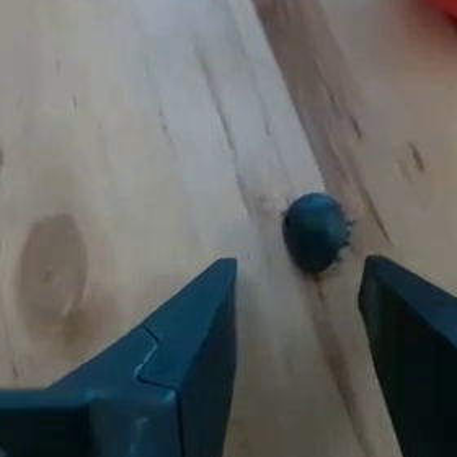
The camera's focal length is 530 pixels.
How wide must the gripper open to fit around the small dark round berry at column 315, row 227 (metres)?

0.014 m wide.

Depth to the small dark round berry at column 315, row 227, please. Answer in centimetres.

The depth is 11.3 cm.

